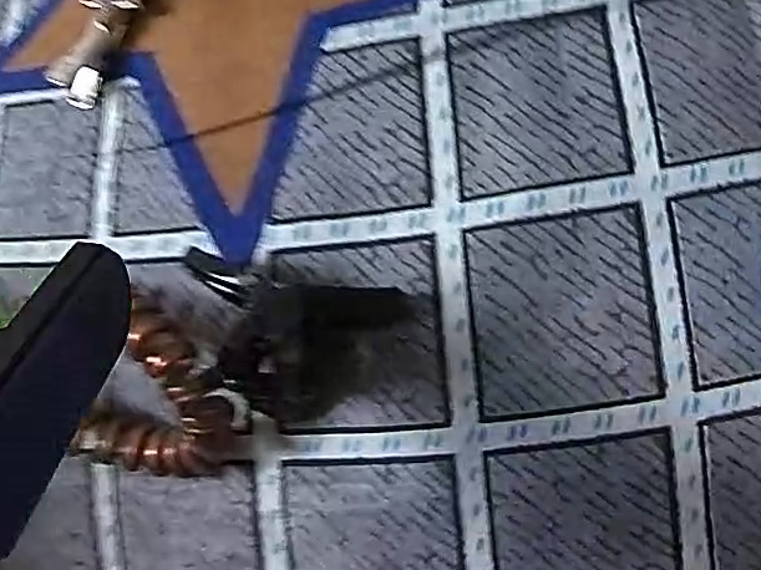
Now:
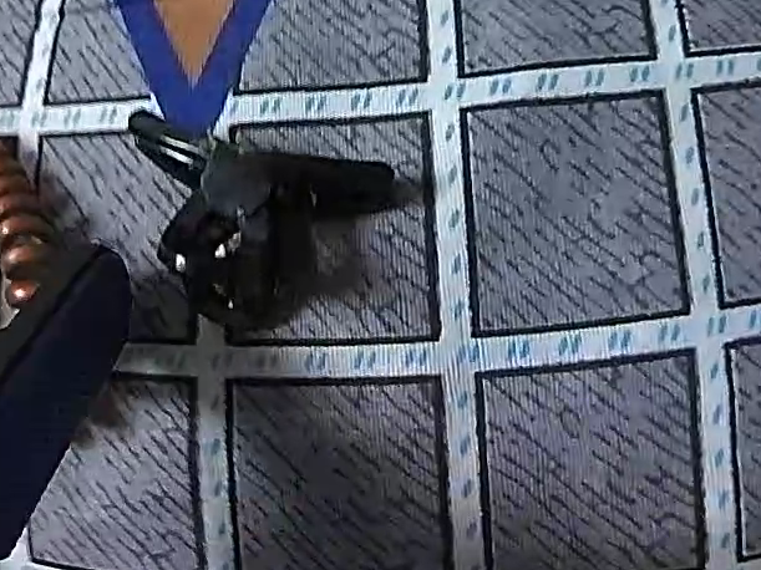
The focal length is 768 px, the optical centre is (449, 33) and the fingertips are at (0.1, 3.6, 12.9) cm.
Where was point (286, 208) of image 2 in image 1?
[317, 323]
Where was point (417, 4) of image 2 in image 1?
[422, 135]
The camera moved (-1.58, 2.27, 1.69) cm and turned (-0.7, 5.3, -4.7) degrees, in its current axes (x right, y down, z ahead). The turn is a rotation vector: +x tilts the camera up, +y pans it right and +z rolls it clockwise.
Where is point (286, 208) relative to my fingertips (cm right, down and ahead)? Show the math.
Same point in image 1: (317, 323)
Lens distortion: too large to triangulate
Depth by eye ≈ 11.6 cm
Right of the camera = (x - centre x) * depth / focal length = (286 - 449) * 11.6 / 768 = -2.5 cm
Down from the camera = (y - centre y) * depth / focal length = (208 - 33) * 11.6 / 768 = 2.6 cm
Offset = (right, down, depth) - fingertips = (-2.5, 2.6, 11.6) - (0.1, 3.6, 12.9) = (-2.6, -1.0, -1.3) cm
Is that point where the fingertips would close? maybe
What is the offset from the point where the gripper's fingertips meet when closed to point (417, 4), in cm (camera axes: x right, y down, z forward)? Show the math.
Same point in image 1: (422, 135)
Lens distortion: small
With the camera's turn undone = (422, 135) rotated by (0.7, -5.3, 4.7) degrees = (343, 121)
Parallax in y = 121 - 4 = 117 px
Pixels from centre = 121 - 33 = 88 px
Depth = (focal length * move down - pixels from centre * move ahead) / parallax = (768 * 2.27 - 88 * 1.69) / 117 = (1743.36 - 148.72) / 117 = 1594.64 / 117 = 13.6 cm
Right of the camera = (x - centre x) * depth / focal length = (417 - 449) * 13.6 / 768 = -0.6 cm
Down from the camera = (y - centre y) * depth / focal length = (4 - 33) * 13.6 / 768 = -0.5 cm
Offset = (right, down, depth) - fingertips = (-0.6, -0.5, 13.6) - (0.1, 3.6, 12.9) = (-0.7, -4.1, 0.7) cm
Is that point where the fingertips would close? no
